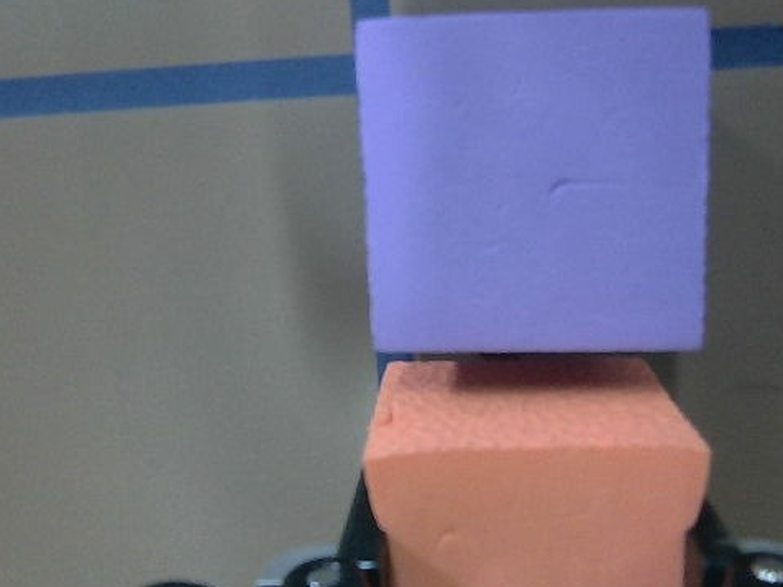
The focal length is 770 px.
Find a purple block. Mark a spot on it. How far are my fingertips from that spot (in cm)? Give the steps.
Where the fingertips would meet: at (526, 503), depth ≈ 15.9 cm
Purple block: at (535, 140), depth ≈ 13.3 cm
Ahead = object depth - fingertip depth = 13.3 - 15.9 = -2.6 cm
Right of the fingertips ≈ 0.0 cm
Down from the fingertips ≈ -6.9 cm
Distance = √(ahead² + right² + down²) = √((-2.6)² + 0.0² + (-6.9)²) = 7.4 cm
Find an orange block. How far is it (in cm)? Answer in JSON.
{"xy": [535, 484], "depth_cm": 12.8}
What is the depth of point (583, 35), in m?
0.130
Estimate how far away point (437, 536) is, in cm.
13.0
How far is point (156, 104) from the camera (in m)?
0.208
